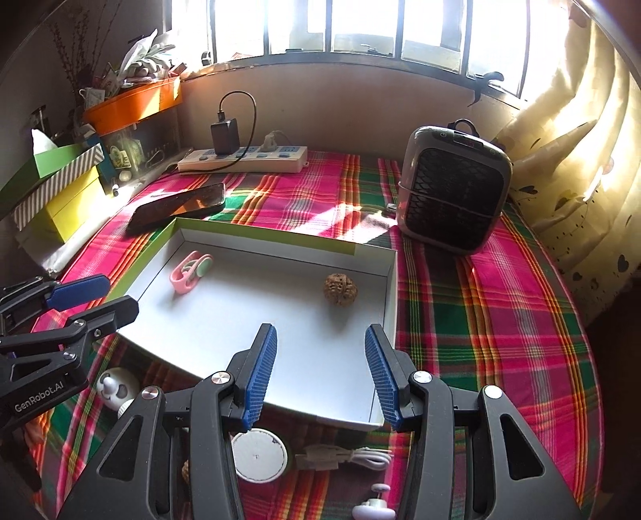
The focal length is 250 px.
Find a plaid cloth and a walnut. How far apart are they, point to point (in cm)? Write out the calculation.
Plaid cloth: at (492, 317), depth ≈ 20.1 cm
Walnut: at (341, 291), depth ≈ 19.4 cm
Gap across the image ≈ 16.1 cm
Depth gap = 20.1 - 19.4 = 0.7 cm
Straight-line distance = √(gap across the image² + depth gap²) = √(16.1² + 0.7²) = 16.1 cm
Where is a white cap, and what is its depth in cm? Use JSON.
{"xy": [259, 452], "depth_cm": 10.5}
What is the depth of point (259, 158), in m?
0.39
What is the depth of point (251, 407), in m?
0.07
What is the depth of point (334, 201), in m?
0.33
